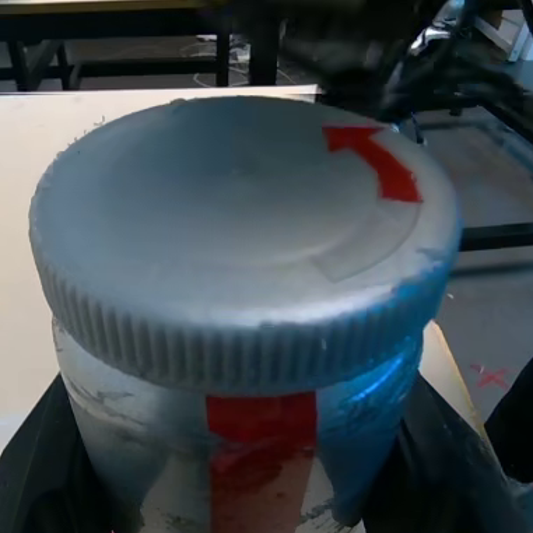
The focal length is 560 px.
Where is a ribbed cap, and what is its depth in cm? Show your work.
Position in the image: (232, 245)
Edges: (35, 255), (457, 236)
Apparent size = √((457 - 35)² + (255 - 236)²) = 422 px
True size ≈ 5.0 cm
Distance = focal length · true size / apparent size = 560 · 5.0 / 422 = 6.6 cm
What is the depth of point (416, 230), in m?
0.066
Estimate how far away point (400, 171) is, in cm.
7.3
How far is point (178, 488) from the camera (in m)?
0.078
